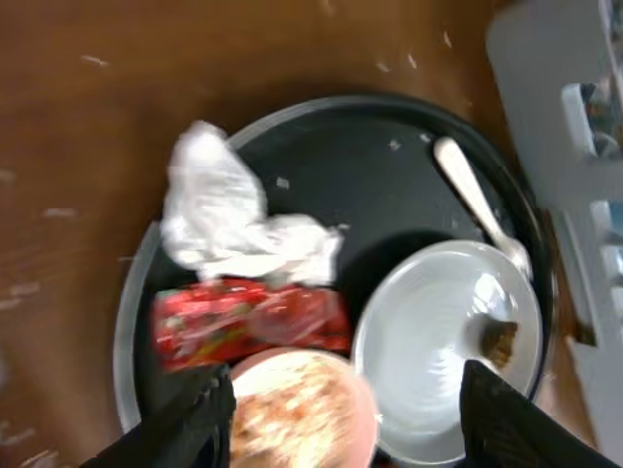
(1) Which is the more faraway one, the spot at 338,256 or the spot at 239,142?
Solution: spot at 338,256
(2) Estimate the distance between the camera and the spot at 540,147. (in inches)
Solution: 13.6
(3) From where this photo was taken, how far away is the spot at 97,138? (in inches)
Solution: 10.7
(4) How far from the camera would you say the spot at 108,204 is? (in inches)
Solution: 10.8
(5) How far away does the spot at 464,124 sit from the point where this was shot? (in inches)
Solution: 12.9
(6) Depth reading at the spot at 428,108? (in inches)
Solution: 12.4
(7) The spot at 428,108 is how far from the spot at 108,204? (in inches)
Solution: 9.2
